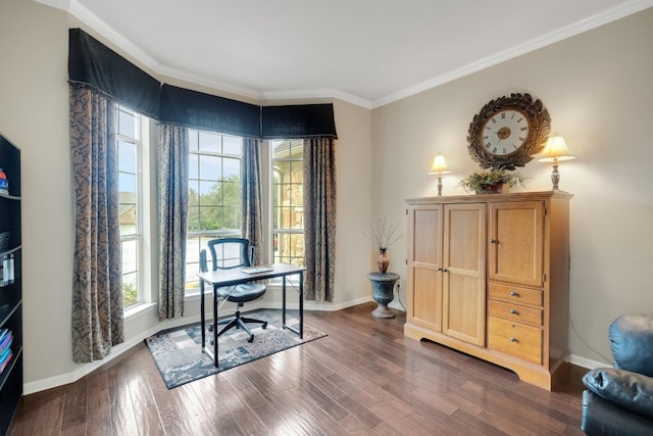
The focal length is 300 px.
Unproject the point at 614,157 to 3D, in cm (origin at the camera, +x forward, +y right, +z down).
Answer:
(240, 232, -48)

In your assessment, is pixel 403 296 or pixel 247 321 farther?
pixel 403 296

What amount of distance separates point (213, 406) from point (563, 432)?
222 cm

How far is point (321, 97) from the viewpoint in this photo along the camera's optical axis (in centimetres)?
398

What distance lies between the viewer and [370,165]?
446cm

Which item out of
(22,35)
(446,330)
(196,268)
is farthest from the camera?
(196,268)

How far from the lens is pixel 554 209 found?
2.31 meters

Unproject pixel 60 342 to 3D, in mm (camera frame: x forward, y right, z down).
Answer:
(2289, -2040, 955)

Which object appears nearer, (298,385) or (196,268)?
(298,385)

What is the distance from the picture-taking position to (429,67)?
3.33 metres

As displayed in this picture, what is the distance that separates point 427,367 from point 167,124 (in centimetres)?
355

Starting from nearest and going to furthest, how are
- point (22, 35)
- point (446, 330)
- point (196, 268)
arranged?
point (22, 35)
point (446, 330)
point (196, 268)

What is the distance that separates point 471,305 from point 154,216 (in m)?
3.34

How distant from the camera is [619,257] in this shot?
7.82 feet

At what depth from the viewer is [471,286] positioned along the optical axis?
2707 millimetres

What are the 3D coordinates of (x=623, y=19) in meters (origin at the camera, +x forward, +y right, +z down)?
(2.34, 2.33, -1.55)

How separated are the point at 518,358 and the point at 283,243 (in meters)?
2.96

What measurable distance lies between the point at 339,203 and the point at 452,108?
180 centimetres

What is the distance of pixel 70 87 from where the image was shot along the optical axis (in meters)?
2.31

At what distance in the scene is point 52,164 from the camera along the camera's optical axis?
7.36 ft

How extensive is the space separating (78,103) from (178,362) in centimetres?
228

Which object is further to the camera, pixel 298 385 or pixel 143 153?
pixel 143 153

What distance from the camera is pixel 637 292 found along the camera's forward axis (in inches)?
90.6
